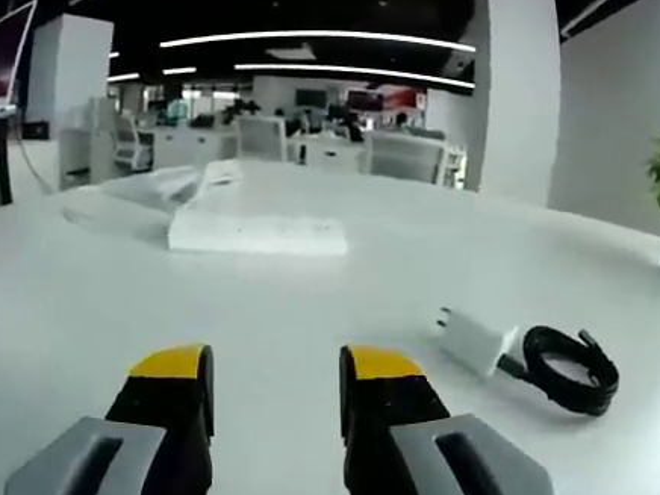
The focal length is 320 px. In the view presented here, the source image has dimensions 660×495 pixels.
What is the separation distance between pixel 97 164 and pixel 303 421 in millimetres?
3994

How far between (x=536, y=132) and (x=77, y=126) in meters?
5.489

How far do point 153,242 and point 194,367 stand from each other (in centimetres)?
30.7

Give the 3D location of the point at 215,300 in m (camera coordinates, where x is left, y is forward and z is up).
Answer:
(0.094, 0.254, -0.046)

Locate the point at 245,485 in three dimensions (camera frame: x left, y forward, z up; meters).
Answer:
(0.031, 0.111, -0.108)

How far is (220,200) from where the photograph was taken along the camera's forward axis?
53.5 centimetres

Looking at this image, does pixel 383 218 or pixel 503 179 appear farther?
pixel 503 179

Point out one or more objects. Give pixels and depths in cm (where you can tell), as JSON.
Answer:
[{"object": "coiled black cable", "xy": [571, 368]}, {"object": "power strip", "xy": [258, 232], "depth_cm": 35.6}, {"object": "white charger", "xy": [473, 342], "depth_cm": 19.9}]

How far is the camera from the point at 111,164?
2.886 metres

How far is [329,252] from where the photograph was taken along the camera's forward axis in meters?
0.374

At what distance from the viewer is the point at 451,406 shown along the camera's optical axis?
171 mm

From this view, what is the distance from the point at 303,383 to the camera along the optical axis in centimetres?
18.3

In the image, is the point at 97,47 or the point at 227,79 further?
the point at 227,79

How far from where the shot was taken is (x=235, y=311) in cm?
24.5

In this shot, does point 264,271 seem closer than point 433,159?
Yes

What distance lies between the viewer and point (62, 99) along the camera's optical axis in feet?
9.505

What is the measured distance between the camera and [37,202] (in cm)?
40.0

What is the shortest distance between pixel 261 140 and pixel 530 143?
2297mm
